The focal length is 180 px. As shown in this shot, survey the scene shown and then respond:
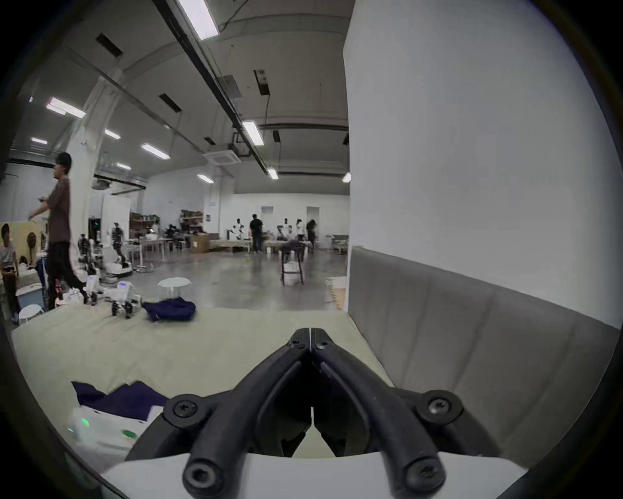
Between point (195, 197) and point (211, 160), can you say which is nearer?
point (211, 160)

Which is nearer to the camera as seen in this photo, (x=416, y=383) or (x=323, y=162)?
(x=416, y=383)

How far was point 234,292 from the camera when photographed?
2650 millimetres

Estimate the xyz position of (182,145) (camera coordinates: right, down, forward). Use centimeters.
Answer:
(-620.8, -499.7, 648.1)

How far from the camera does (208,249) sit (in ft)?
24.391

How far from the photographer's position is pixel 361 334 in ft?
2.478

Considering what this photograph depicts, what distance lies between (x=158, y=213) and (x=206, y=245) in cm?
500.0

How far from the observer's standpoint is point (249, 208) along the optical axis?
343.25 inches

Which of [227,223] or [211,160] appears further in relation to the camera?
[227,223]

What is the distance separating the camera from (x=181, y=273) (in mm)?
3502

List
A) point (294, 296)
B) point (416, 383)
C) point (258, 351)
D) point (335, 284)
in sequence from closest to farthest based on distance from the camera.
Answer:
point (416, 383)
point (258, 351)
point (294, 296)
point (335, 284)

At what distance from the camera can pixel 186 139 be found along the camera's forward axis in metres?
4.840

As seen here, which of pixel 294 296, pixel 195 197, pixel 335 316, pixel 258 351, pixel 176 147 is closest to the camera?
pixel 258 351

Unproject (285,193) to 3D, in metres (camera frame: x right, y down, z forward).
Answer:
(-1.333, -2.829, 8.904)

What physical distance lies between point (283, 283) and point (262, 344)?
2474mm

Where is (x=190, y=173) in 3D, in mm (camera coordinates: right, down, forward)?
(-6857, -4311, 8394)

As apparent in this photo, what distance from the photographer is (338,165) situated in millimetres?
9783

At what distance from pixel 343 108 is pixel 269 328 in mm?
6968

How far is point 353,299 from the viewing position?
0.916 m

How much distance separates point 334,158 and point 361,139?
950.7cm

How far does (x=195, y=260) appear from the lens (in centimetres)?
519.6

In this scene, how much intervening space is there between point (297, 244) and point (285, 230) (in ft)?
19.452

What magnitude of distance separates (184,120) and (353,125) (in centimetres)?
752.7
